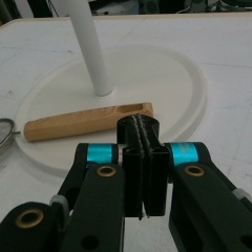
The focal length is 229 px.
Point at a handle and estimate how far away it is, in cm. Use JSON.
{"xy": [86, 122], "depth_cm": 19.3}
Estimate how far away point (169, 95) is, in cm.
21.6
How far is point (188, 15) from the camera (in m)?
0.37
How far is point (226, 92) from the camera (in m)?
0.22
